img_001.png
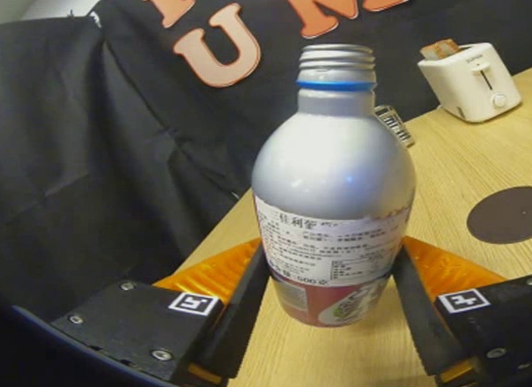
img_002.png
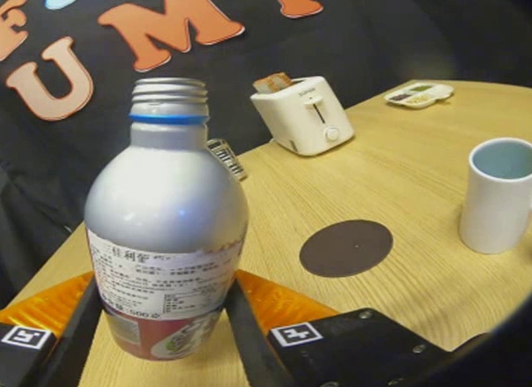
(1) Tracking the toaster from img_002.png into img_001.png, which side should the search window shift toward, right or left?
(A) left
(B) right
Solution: (B)
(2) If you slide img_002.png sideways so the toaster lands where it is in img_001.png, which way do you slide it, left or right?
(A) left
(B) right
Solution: (B)
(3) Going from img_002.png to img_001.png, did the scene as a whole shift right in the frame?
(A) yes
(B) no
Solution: (A)
